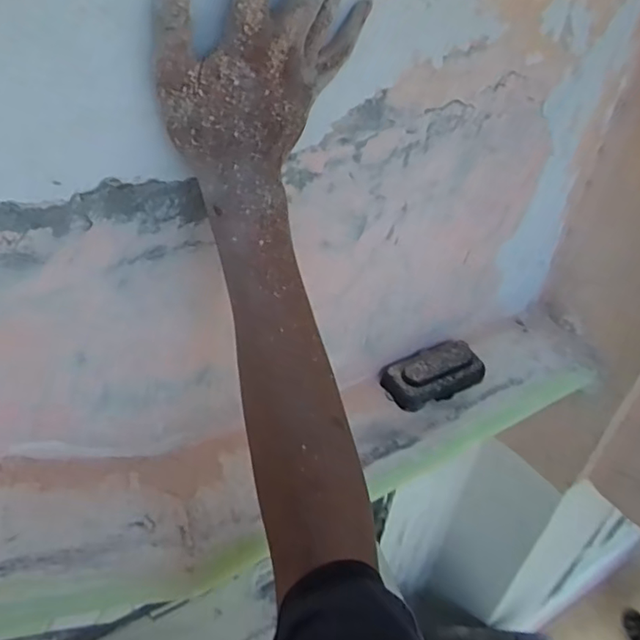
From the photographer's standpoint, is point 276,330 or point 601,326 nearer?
point 276,330

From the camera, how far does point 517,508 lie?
0.833 m

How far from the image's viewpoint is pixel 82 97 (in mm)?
289

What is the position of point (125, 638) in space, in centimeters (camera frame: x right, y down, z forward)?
(-21.4, 34.9, 63.9)

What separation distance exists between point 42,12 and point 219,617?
63.9 centimetres

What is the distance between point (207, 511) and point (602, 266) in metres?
0.454

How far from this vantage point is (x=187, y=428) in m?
0.482

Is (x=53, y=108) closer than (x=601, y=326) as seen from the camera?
Yes

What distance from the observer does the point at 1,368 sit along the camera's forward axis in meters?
0.358

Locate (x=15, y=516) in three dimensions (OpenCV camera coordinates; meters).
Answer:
(-0.199, 0.128, 0.374)

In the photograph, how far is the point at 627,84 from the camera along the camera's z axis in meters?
0.508

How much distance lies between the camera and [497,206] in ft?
1.747

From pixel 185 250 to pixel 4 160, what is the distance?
123 millimetres

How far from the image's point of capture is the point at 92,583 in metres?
0.375

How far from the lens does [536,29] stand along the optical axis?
1.392ft

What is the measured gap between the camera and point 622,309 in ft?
1.945

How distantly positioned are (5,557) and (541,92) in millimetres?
511

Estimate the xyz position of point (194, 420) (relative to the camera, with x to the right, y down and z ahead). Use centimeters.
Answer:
(-10.5, 8.4, 48.2)

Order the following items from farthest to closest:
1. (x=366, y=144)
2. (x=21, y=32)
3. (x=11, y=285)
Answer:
(x=366, y=144) > (x=11, y=285) > (x=21, y=32)

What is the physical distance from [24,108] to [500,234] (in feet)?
1.406

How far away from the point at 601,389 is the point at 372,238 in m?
0.353

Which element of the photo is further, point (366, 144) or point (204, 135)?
point (366, 144)

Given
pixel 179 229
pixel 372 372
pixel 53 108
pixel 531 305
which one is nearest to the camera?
pixel 53 108
